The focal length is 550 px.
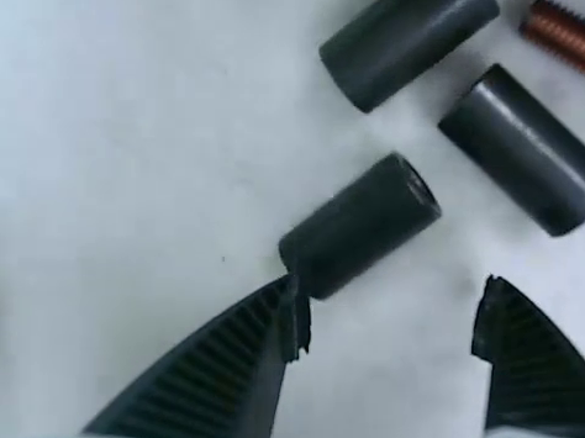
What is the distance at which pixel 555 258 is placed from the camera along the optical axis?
141 millimetres

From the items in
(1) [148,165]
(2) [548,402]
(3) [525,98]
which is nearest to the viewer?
(2) [548,402]

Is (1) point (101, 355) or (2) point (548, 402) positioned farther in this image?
(1) point (101, 355)

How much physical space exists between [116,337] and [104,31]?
3.49 inches

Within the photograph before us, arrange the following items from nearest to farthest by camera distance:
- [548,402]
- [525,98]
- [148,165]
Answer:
[548,402] < [525,98] < [148,165]

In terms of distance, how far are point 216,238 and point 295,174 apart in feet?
0.099

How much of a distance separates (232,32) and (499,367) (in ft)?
0.348

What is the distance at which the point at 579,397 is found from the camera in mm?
88

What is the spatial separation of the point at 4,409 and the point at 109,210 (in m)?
0.082

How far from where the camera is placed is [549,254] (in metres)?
0.141

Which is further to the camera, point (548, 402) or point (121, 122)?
point (121, 122)

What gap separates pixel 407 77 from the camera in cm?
13.1

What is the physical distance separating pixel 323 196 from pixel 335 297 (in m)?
0.030

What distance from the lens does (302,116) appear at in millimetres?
151

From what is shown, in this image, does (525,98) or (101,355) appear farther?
(101,355)

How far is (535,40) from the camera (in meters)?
0.126

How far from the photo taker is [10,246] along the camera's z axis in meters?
0.177

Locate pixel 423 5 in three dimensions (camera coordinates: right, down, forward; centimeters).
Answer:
(2.9, -4.8, 12.1)

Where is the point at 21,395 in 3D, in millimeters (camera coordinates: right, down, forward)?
(-86, 56, 190)

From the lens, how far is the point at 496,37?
0.440 feet

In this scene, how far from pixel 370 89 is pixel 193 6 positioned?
0.178 feet

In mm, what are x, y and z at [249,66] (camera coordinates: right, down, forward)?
(-11, -41, 150)

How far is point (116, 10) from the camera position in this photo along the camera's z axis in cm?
15.2
